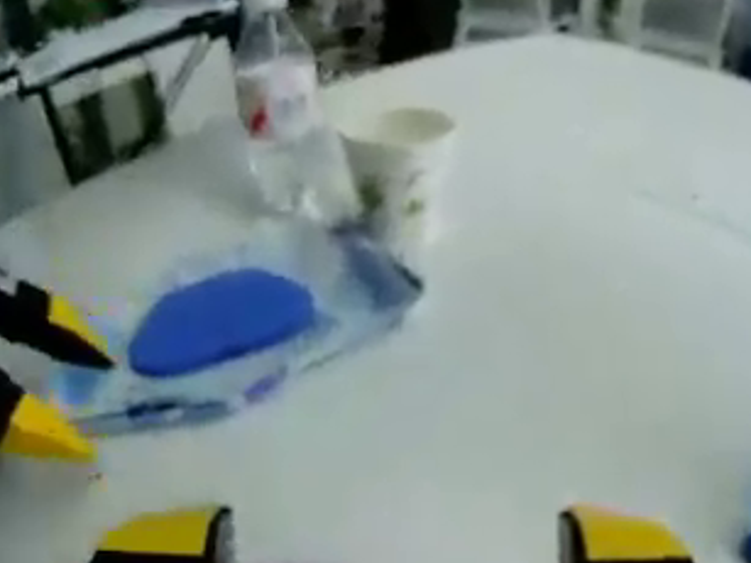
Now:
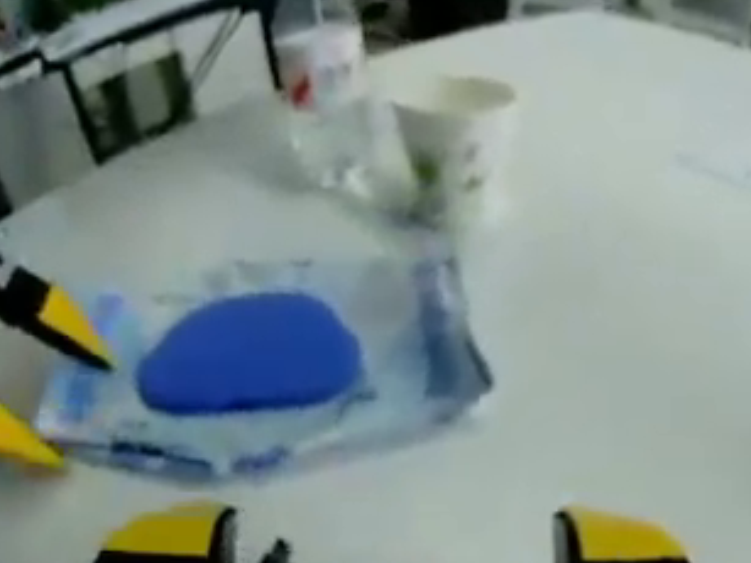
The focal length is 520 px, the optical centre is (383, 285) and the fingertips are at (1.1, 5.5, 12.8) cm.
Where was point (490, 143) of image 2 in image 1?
[432, 169]
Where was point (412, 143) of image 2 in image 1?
[357, 170]
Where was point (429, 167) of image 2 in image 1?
[373, 193]
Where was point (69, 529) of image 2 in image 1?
[51, 526]
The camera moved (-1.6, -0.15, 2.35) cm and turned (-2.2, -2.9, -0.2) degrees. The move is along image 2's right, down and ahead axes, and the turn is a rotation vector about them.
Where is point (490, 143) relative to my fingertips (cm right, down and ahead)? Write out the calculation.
Same point in image 1: (432, 169)
Lens distortion: too large to triangulate
Depth ≈ 27.6 cm
Right of the camera ≈ 5.9 cm
Down from the camera ≈ -7.9 cm
From the fingertips = (right, down, depth) - fingertips = (5.9, -7.9, 27.6) - (1.1, 5.5, 12.8) = (4.8, -13.4, 14.8) cm
If I closed now, would that point be between the fingertips? no
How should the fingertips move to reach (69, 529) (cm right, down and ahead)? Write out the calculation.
Same point in image 1: (51, 526)
Lens distortion: too large to triangulate
Depth ≈ 17.7 cm
Right of the camera ≈ -13.6 cm
Down from the camera ≈ 10.6 cm
From the fingertips = (right, down, depth) - fingertips = (-13.6, 10.6, 17.7) - (1.1, 5.5, 12.8) = (-14.7, 5.1, 4.9) cm
If I closed now, would that point be between the fingertips? no
